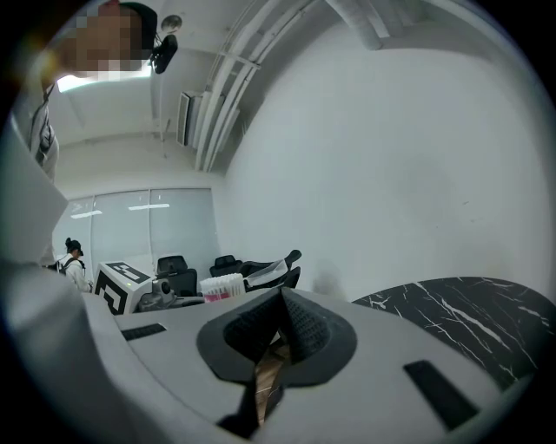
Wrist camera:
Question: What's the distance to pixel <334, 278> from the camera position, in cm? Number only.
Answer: 81

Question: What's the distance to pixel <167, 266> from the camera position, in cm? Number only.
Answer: 118

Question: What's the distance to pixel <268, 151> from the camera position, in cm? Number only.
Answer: 127

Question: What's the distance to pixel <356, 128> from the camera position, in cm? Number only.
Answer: 59

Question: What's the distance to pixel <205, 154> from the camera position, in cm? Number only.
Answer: 200

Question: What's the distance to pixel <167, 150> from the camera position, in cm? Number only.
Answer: 190

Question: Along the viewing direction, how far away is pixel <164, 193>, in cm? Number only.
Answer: 181

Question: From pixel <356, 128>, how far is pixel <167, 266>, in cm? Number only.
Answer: 209

